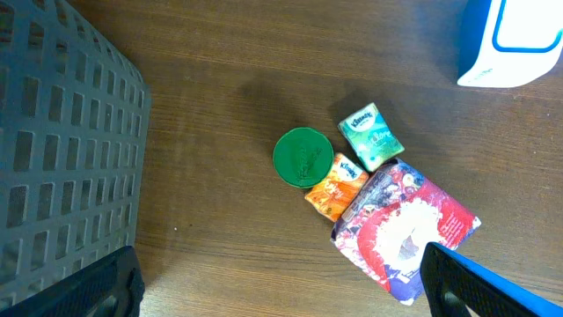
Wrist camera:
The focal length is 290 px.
Operator: Is the green lid on the gripper's line, within 4cm? True or false?
Robot: false
Operator: Left or right: which way must the jaws travel to line up with the grey basket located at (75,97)?
Robot: left
Operator: L/R offset to the teal packet from the tips (cm)? A rough figure will do.
Robot: 10cm to the right
Operator: Looking at this wrist-camera photo, should the end effector go up or down to be pointed right at the grey basket?
Robot: up
Operator: What is the forward (approach-axis) distance from the jaw tips to the teal packet (cm)? A rough figure will do.
Robot: about 27cm
